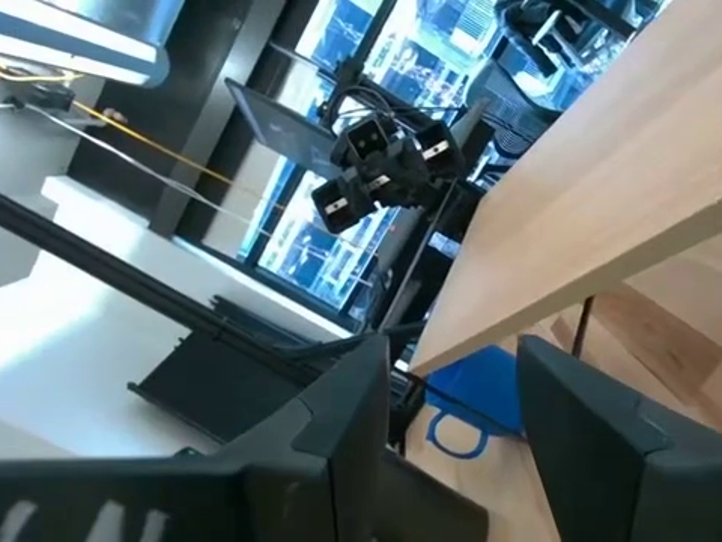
What depth does the camera see the spot at pixel (51, 327) at?
[A] 3.5 metres
[B] 2.0 metres

[A] 3.5 metres

which is deeper the spot at pixel (336, 437) or the spot at pixel (321, 134)
[A] the spot at pixel (321, 134)
[B] the spot at pixel (336, 437)

[A] the spot at pixel (321, 134)

Please tell me the depth of the spot at pixel (429, 416) as seen from the camera.
[A] 0.8 metres
[B] 1.3 metres

[A] 0.8 metres

Please compare the spot at pixel (653, 271) and the spot at pixel (176, 244) and say which is nearer to the camera.
[A] the spot at pixel (653, 271)
[B] the spot at pixel (176, 244)

[A] the spot at pixel (653, 271)

Work out how far the spot at pixel (53, 333) is from the camera's viewpoint.
[A] 2.4 metres
[B] 3.5 metres

[B] 3.5 metres

